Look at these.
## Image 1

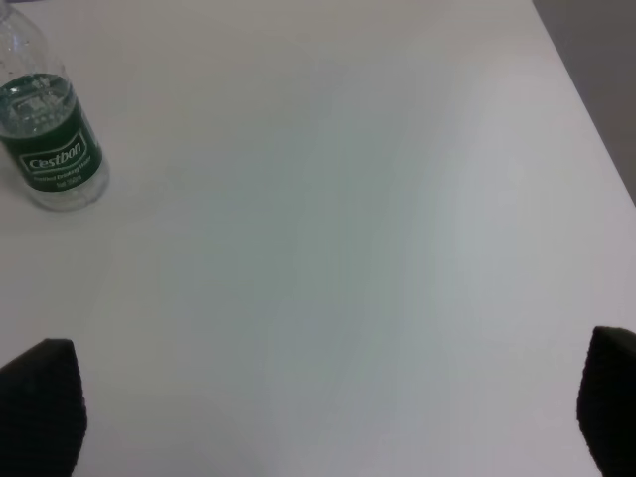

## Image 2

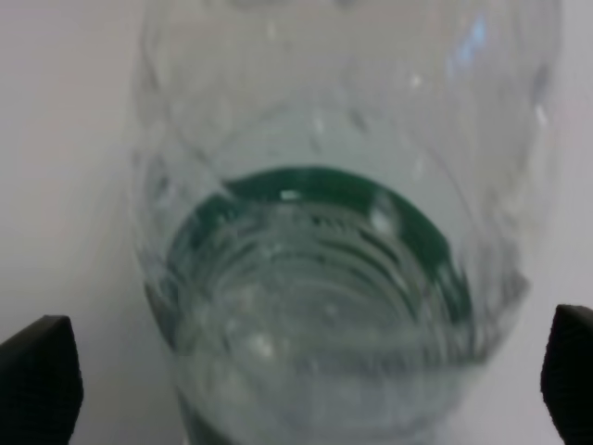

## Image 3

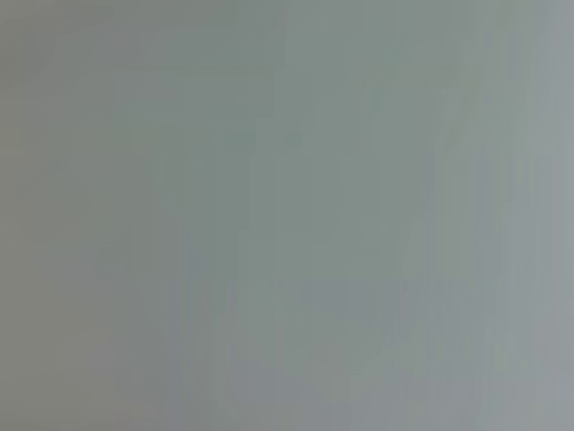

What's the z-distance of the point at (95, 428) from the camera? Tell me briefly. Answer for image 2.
The point at (95, 428) sits about 6.5in away.
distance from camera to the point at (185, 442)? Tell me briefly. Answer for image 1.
About 10.1in from the camera.
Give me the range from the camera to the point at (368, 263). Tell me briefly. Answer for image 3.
The camera is 11.7in from the point at (368, 263).
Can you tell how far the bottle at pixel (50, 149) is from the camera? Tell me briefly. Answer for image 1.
That's 11.4in.
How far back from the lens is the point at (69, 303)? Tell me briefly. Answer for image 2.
I'd estimate 7.5in.
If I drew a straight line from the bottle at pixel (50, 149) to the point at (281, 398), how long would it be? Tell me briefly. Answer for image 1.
Just about 6.3in.
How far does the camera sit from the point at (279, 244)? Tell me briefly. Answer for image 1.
About 12.6in from the camera.
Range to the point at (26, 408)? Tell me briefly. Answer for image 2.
Maybe 3.9in.
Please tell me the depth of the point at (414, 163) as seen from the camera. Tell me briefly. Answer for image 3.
It's roughly 12.4in from the lens.
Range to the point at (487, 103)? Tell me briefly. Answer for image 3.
The camera is 12.8in from the point at (487, 103).
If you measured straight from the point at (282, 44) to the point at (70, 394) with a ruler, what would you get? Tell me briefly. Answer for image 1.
Somewhere around 14.0in.
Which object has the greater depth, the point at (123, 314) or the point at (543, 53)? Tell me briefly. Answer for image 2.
Probably the point at (543, 53).
